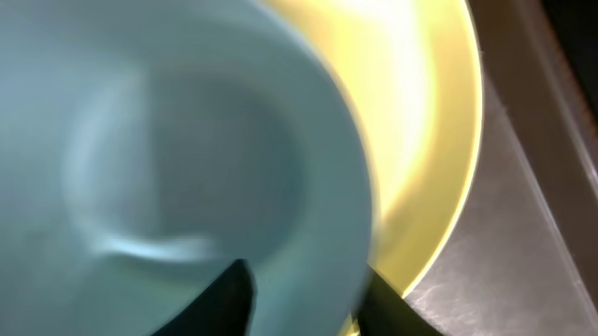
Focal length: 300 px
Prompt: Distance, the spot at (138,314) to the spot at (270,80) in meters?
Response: 0.103

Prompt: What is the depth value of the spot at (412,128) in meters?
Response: 0.116

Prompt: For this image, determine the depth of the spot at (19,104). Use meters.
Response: 0.104

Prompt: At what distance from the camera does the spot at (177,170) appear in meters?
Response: 0.116

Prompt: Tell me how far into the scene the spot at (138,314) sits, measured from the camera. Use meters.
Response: 0.117

